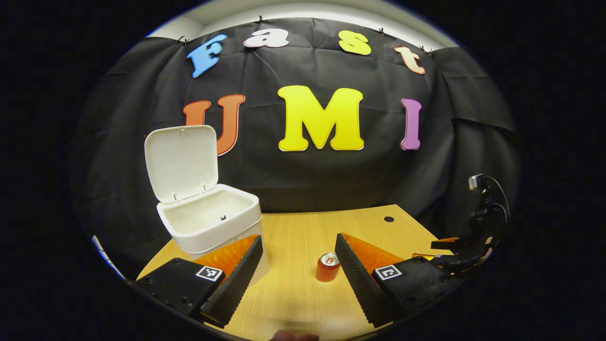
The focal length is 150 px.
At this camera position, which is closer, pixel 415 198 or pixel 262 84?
pixel 262 84

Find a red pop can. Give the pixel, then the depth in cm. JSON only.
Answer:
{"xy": [328, 266], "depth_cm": 28.3}

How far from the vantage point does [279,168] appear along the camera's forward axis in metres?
0.586

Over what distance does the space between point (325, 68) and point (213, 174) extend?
0.623 m

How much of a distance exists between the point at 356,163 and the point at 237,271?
599 millimetres

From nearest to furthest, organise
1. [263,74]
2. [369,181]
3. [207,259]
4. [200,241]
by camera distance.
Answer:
[207,259] < [200,241] < [263,74] < [369,181]

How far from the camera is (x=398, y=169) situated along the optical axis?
2.027 feet

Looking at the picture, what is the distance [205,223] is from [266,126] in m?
0.434

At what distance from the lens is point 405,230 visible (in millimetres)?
480

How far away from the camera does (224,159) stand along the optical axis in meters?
0.560

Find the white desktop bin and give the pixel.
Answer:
(208, 222)

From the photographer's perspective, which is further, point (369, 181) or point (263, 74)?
point (369, 181)

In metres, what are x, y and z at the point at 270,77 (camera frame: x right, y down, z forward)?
(-0.128, -0.449, 0.490)

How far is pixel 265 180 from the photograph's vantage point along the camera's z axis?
1.961 feet

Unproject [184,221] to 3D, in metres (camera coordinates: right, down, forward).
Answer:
(-0.287, 0.130, 0.275)

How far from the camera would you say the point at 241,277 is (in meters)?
0.077

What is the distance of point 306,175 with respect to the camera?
60.0 centimetres

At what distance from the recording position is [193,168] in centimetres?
30.4

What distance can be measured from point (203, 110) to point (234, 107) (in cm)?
14.9
